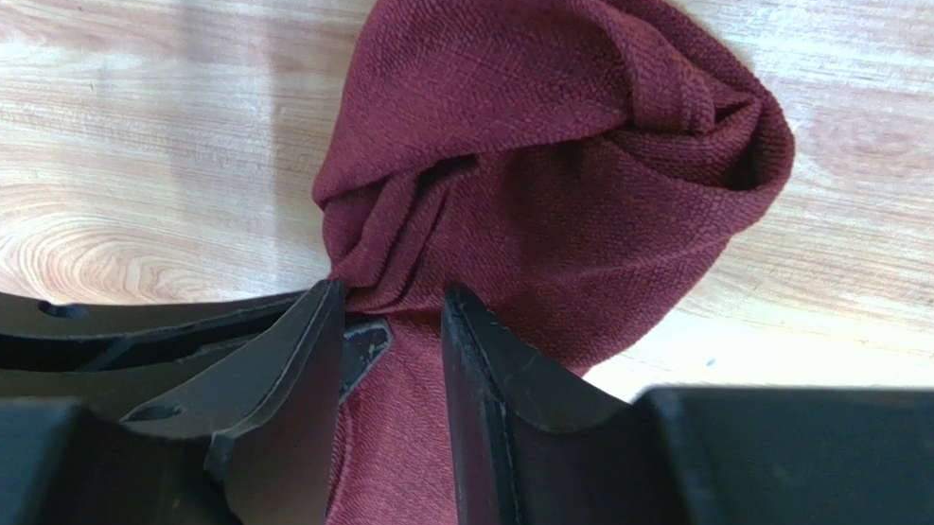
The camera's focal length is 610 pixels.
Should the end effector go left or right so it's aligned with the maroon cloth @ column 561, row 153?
For the maroon cloth @ column 561, row 153, it's right.
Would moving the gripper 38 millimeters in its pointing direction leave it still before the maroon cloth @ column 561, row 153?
No
